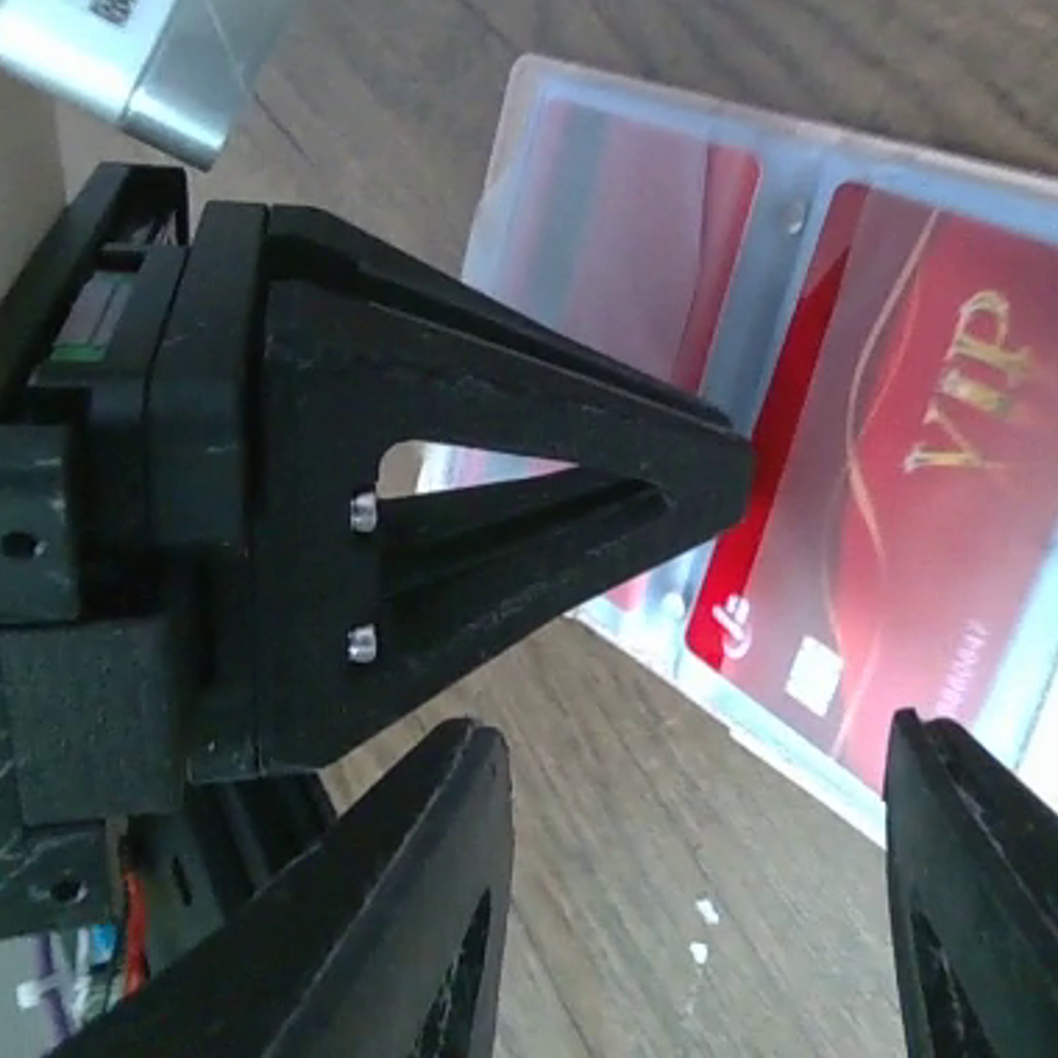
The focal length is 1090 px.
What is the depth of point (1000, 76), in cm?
16.5
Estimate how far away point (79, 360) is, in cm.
11.2
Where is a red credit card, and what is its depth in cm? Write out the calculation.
Position in the image: (953, 354)
Edges: (818, 744), (998, 229)
Span in the image = sqrt((998 - 818)^2 + (744 - 229)^2) = 546 px
Physical span: about 8.6 cm
Depth = focal length * physical span / span in the image = 1090 * 8.6 / 546 = 17.2 cm
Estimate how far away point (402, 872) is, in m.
0.07
